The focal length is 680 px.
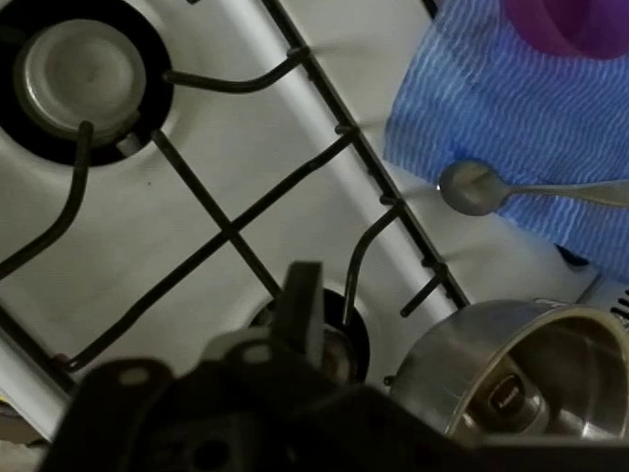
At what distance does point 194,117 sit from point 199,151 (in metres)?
0.021

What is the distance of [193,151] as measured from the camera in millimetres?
424

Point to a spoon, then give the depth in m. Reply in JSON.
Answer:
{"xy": [545, 190], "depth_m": 0.502}

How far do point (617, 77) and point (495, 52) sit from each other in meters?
0.104

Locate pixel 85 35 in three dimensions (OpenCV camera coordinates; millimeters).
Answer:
(-122, -107, 375)

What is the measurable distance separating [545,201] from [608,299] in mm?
108

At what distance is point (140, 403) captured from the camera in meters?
0.105

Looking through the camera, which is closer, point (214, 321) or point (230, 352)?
point (230, 352)

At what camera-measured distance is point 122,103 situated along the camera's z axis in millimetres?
386

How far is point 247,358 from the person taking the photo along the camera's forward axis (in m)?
0.116

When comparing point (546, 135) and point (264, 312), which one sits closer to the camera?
point (264, 312)

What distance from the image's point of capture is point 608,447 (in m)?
0.094

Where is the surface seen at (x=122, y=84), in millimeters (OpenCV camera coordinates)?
(-105, -84, 385)

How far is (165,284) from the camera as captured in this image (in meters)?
0.420

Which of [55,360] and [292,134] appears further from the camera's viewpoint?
[292,134]

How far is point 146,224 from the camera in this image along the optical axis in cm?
41.5

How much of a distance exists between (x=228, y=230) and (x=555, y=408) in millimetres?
252

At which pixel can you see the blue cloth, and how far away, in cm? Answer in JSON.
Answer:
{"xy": [565, 116], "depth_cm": 49.7}

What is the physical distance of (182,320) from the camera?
1.409 ft
